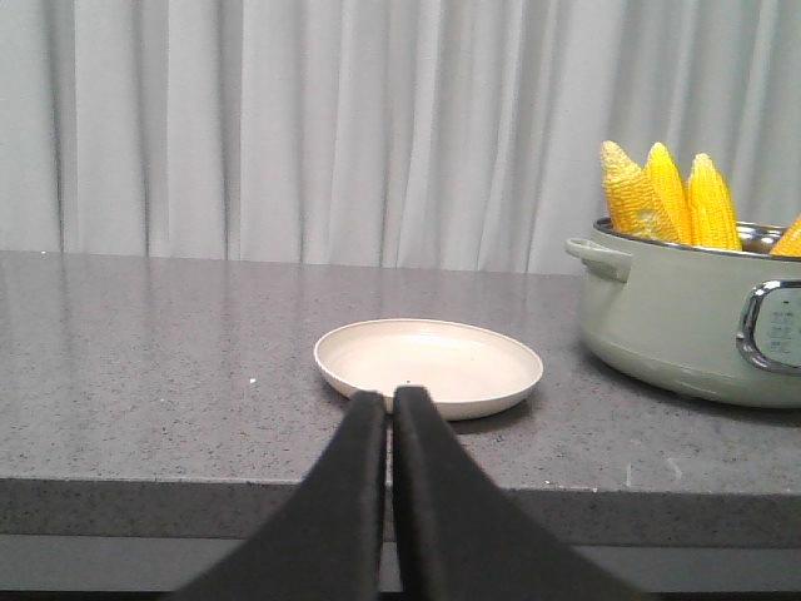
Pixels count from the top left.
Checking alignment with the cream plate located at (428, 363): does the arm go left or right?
Right.
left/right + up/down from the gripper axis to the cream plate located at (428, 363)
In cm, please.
Right by 4.4 cm and down by 21.2 cm.
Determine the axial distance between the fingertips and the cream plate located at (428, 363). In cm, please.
Roughly 39.2 cm.
